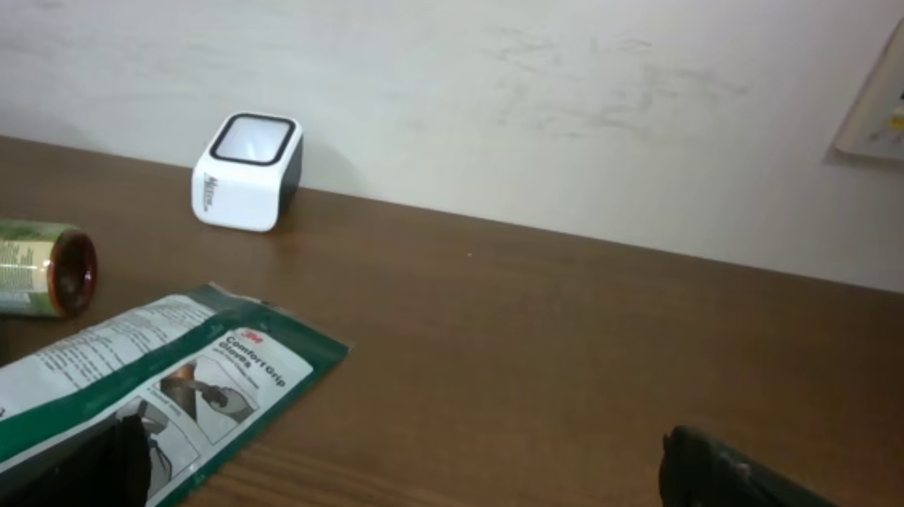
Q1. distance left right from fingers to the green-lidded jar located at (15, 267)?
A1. Left 9.8 in.

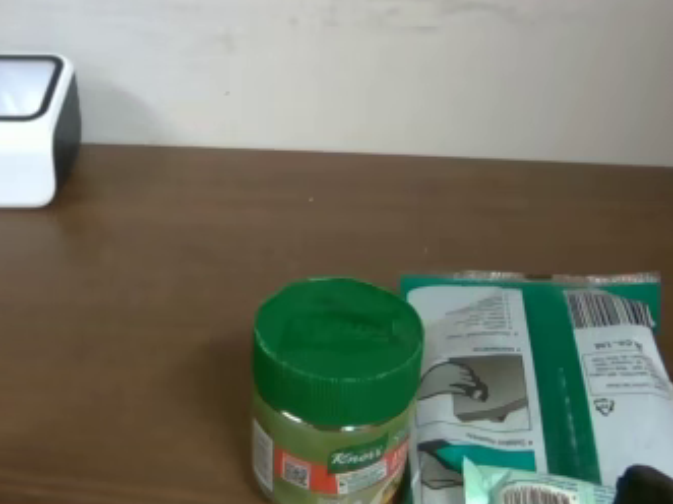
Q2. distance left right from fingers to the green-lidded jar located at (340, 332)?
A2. Right 1.0 in.

